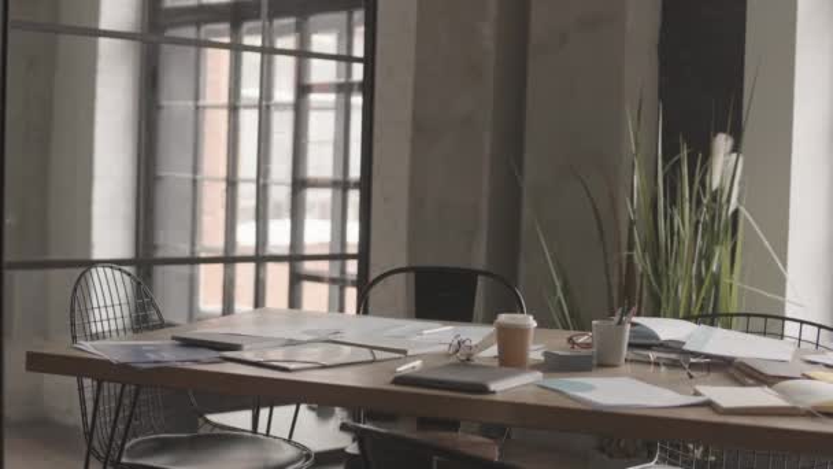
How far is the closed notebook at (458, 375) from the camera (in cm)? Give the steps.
Edge pixels: (400, 373), (527, 384)
Actual size ≈ 22.2 cm
Apparent size = √((527 − 400)² + (384 − 373)²) = 127 px
Focal length ≈ 1030 px
Distance from the camera = focal length × actual size ÷ apparent size = 1030 × 22.2 ÷ 127 = 180.0 cm
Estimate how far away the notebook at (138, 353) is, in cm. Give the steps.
Edge pixels: (88, 353), (220, 353)
Actual size ≈ 25.6 cm
Apparent size = 220 − 88 = 132 px
Distance from the camera = focal length × actual size ÷ apparent size = 1030 × 25.6 ÷ 132 = 199.8 cm
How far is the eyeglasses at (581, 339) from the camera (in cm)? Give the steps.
Edge pixels: (566, 340), (593, 340)
Actual size ≈ 5.9 cm
Apparent size = 593 − 566 = 27 px
Distance from the camera = focal length × actual size ÷ apparent size = 1030 × 5.9 ÷ 27 = 225.1 cm
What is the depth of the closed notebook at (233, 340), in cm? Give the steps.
Edge pixels: (171, 336), (292, 342)
Actual size ≈ 25.0 cm
Apparent size = √((292 − 171)² + (342 − 336)²) = 121 px
Distance from the camera = focal length × actual size ÷ apparent size = 1030 × 25.0 ÷ 121 = 212.8 cm
